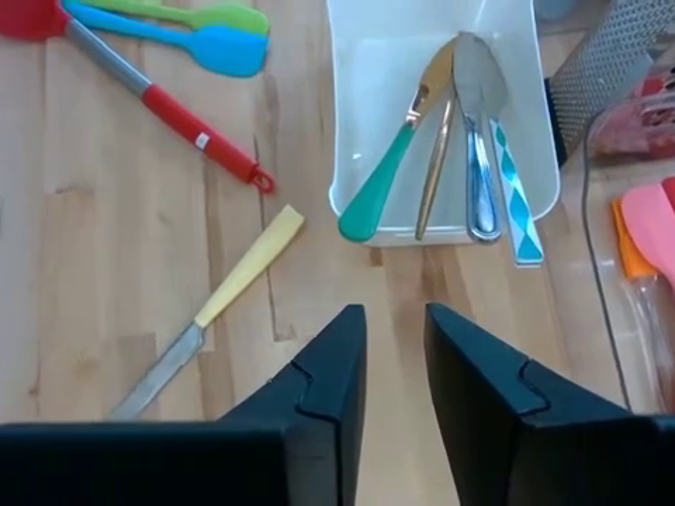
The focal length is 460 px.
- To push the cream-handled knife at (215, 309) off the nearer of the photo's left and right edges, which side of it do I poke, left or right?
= right
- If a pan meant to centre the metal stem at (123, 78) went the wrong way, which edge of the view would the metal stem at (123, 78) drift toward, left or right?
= left
